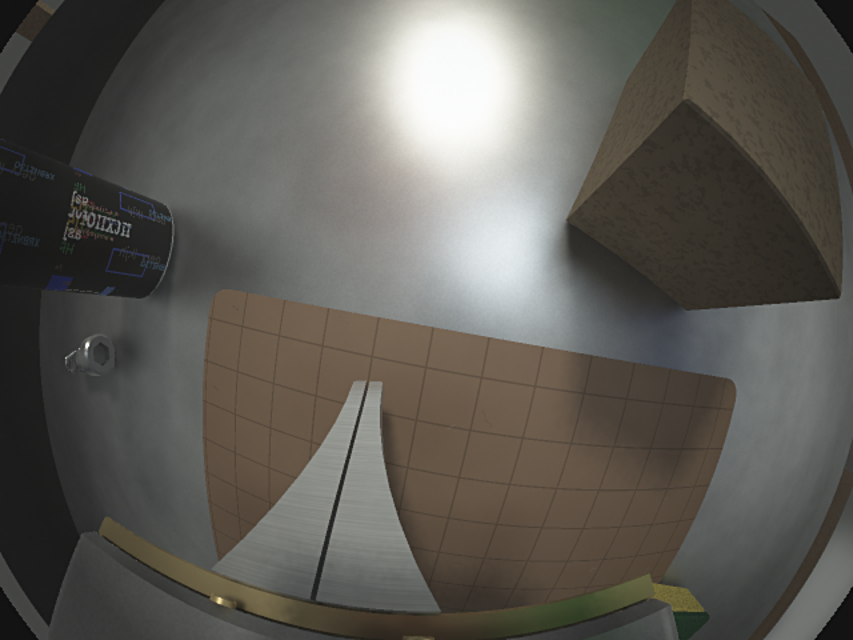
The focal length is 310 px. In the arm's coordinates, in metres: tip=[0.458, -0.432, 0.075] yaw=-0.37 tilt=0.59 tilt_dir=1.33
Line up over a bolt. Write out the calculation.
Bolt: pixel (92, 356)
Where the gripper would land: (378, 378)
Gap right in the image ~ -0.175 m
Gap up in the image ~ -0.002 m
Image right, in the arm's axes = (cos(yaw), sin(yaw)) = (cos(-0.37), sin(-0.37)) = (0.932, -0.362)
Image up, in the arm's axes = (-sin(yaw), cos(yaw)) = (0.362, 0.932)
Move = gap right * image right + gap up * image up = -0.175 * (0.932, -0.362) + (-0.002) * (0.362, 0.932) = (-0.164, 0.061) m
Goal = tip + move = (0.458, -0.432) + (-0.164, 0.061) = (0.294, -0.371) m
Distance to move = sqrt((-0.164)**2 + 0.061**2) = 0.175 m
Lined up already (within 0.02 m)? 0.175 >= 0.02, so no
